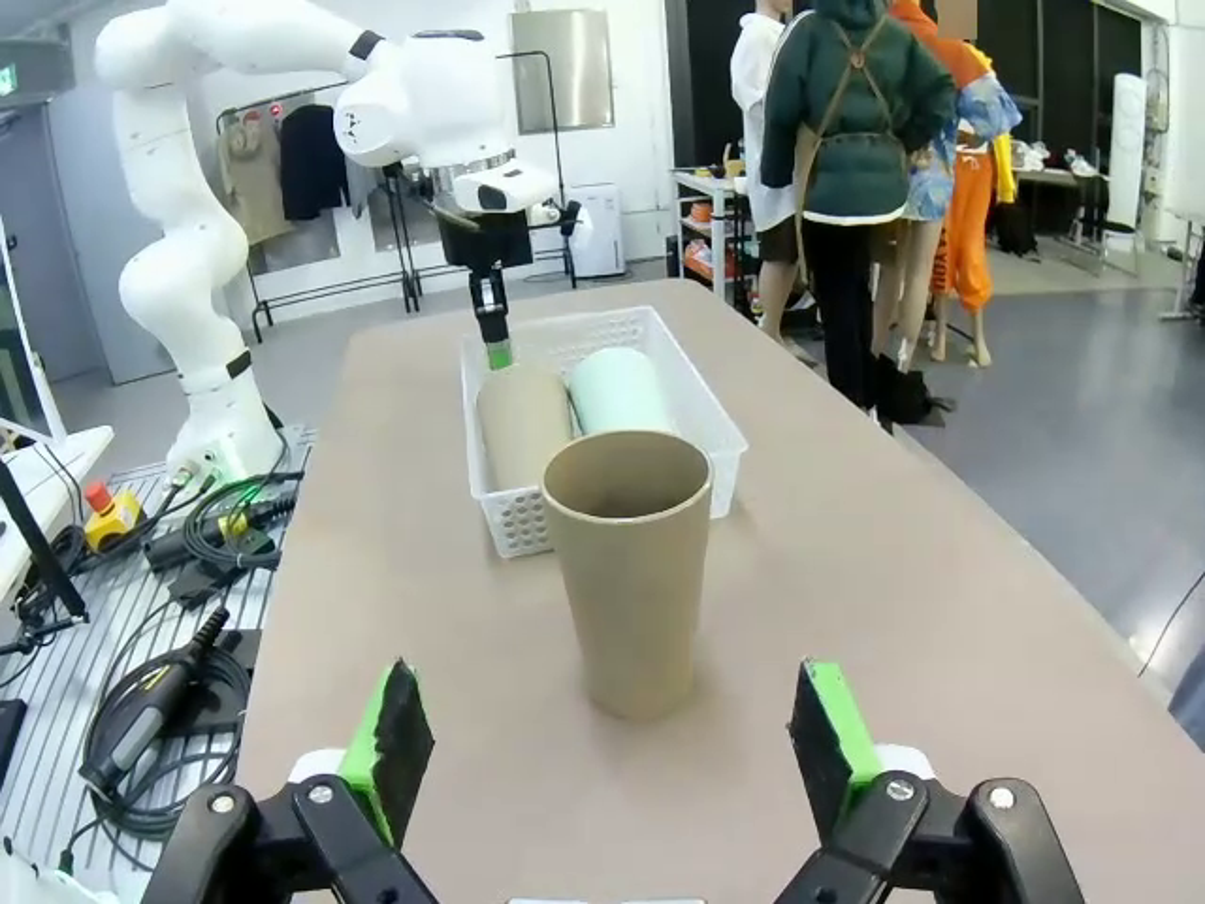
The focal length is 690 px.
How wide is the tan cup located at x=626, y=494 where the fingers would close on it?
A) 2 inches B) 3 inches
B
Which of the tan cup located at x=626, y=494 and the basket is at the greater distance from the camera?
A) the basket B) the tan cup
A
